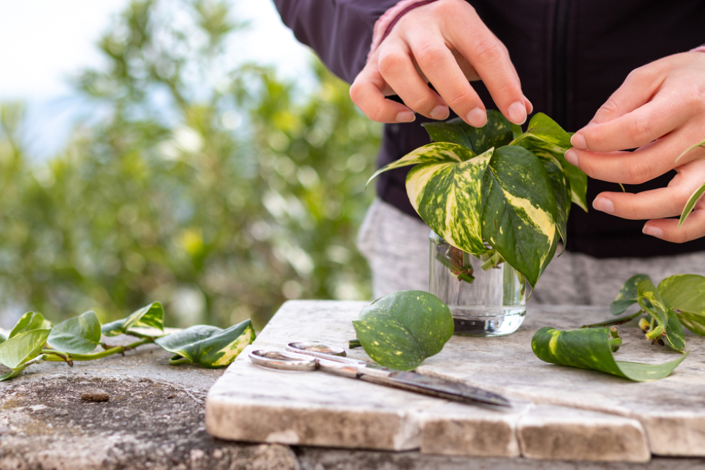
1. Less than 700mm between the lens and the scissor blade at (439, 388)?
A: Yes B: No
A
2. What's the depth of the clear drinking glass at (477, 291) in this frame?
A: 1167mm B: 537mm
B
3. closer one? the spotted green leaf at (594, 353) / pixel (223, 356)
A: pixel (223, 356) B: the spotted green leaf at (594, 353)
B
